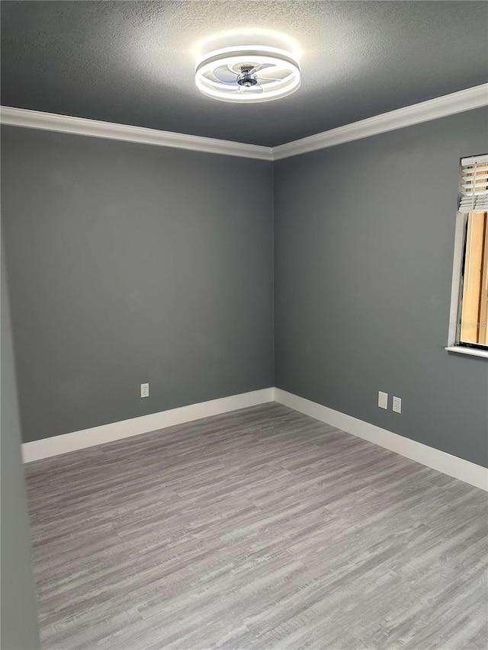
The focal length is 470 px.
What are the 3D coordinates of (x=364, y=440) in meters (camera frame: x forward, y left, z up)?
(3.70, -0.95, -0.91)

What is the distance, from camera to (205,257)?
13.3 ft

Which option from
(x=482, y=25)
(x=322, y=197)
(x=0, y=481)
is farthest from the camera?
(x=322, y=197)

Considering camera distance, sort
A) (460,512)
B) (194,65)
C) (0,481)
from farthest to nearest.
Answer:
(460,512) > (194,65) > (0,481)

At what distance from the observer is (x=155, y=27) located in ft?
6.15

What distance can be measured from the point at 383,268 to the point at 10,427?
10.0 feet

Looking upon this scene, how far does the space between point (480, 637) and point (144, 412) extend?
9.01 ft

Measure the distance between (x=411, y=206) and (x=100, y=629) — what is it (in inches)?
116

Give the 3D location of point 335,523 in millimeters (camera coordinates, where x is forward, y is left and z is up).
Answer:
(2609, -507, -1103)

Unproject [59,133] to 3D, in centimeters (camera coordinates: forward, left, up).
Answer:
(330, 130, 135)

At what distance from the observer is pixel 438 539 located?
245cm

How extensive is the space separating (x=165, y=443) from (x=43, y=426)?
91 cm

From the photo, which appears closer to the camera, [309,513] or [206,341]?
[309,513]

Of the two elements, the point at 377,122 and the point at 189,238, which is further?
the point at 189,238

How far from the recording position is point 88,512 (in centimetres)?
275

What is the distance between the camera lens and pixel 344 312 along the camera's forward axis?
379cm

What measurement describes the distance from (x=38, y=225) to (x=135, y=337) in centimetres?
109

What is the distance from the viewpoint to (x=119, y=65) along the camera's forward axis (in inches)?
89.0

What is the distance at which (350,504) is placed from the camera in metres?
2.79

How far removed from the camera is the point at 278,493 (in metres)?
2.93

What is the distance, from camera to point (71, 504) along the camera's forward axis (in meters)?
2.85

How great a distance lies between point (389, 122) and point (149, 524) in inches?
118

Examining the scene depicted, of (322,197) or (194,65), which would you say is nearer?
(194,65)
